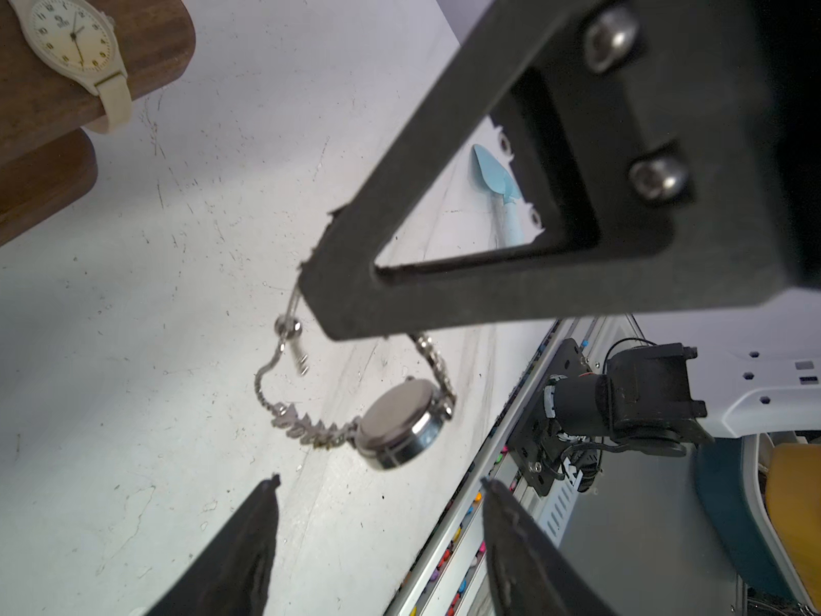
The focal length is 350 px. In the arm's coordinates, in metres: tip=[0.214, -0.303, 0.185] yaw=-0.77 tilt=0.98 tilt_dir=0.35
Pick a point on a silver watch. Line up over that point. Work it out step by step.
Silver watch: pixel (398, 426)
Spot straight below the gripper: (245, 471)
Error right in the image ≈ -0.006 m, ignoring height (the point only appears right of the landing spot because of the viewpoint)
Error up in the image ≈ 0.018 m
Image right, in the arm's axes = (cos(yaw), sin(yaw)) = (cos(-0.77), sin(-0.77)) = (0.718, -0.696)
Image up, in the arm's axes = (-sin(yaw), cos(yaw)) = (0.696, 0.718)
Move = error right × image right + error up × image up = -0.006 × (0.718, -0.696) + 0.018 × (0.696, 0.718) = (0.008, 0.017) m
Target = tip + move = (0.214, -0.303) + (0.008, 0.017) = (0.222, -0.286) m
Distance to move = √(0.008² + 0.017²) = 0.019 m
Already lined up (within 0.02 m)? 0.019 < 0.02, so yes
